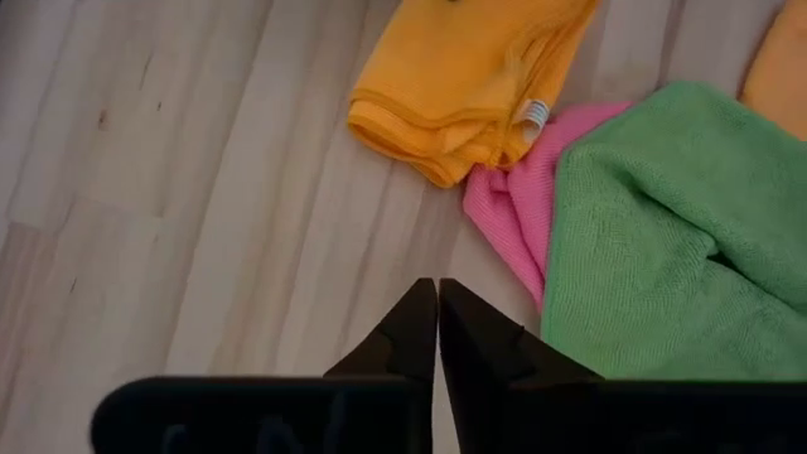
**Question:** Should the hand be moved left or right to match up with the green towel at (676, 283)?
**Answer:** Right

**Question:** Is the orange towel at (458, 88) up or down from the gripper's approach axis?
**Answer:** Up

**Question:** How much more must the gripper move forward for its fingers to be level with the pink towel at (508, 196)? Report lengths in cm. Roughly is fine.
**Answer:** Around 13 cm

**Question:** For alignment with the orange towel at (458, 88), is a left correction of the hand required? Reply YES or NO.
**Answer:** NO

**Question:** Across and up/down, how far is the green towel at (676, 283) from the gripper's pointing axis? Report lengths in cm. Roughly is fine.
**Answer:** Right by 14 cm; down by 5 cm

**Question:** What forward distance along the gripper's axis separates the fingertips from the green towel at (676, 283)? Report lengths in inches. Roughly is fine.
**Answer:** Around 4 in

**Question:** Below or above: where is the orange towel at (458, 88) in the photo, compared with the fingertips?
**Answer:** Above

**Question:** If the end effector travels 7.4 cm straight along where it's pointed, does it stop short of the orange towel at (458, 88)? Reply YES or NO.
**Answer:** YES

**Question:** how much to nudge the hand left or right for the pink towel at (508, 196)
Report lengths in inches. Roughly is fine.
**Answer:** Right by 2 in

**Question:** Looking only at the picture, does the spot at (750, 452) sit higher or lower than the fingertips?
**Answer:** Lower

